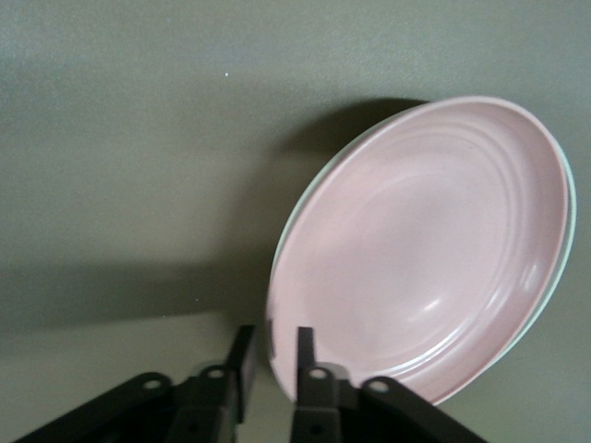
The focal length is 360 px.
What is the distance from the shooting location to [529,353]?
11.38 inches

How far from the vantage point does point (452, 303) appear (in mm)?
227

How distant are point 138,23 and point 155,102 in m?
0.03

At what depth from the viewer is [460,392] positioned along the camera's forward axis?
11.24 inches

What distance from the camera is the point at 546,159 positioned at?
0.648 feet

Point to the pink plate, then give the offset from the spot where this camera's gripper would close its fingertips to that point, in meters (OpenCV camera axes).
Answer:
(424,249), offset (0.083, -0.048, 0.043)

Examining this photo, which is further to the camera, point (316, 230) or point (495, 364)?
point (495, 364)

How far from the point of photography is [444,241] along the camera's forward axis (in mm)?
209

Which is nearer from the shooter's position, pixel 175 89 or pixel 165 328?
pixel 175 89

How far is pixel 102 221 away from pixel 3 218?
4.0 centimetres

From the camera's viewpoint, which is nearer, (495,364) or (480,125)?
(480,125)

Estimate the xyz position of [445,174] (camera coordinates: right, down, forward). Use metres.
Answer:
(0.080, -0.027, 0.193)

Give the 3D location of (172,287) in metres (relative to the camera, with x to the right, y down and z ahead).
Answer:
(-0.067, 0.033, 0.188)

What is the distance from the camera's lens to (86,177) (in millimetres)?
160

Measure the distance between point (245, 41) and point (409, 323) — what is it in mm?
183

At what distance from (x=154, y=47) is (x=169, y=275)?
0.11 m

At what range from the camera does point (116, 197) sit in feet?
0.55

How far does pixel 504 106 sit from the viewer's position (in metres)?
0.17
